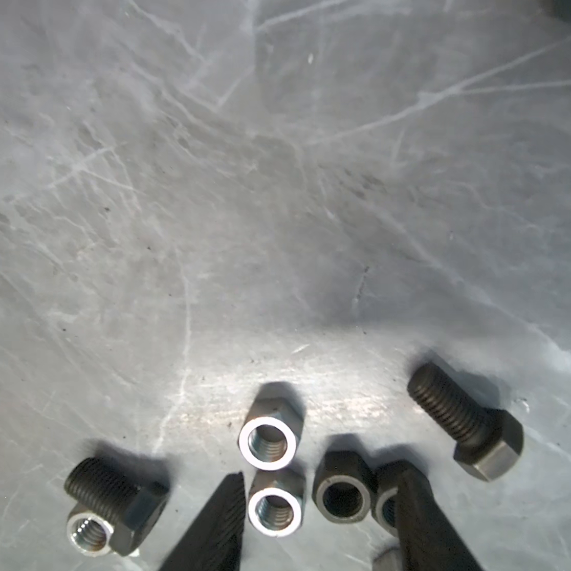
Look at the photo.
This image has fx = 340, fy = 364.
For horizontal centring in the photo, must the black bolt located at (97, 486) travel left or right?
Right.
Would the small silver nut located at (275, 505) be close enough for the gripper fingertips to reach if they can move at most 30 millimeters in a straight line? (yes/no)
No.
